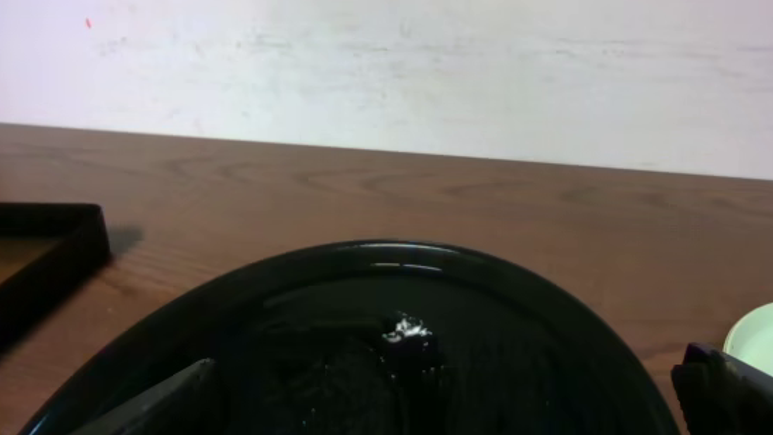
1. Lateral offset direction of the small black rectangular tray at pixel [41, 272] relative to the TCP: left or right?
left
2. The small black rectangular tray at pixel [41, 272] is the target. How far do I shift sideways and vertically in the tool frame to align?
32.0 centimeters to the left, 11.6 centimeters down
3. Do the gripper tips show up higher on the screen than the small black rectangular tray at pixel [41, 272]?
no
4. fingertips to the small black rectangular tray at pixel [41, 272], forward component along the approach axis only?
23.8 centimeters
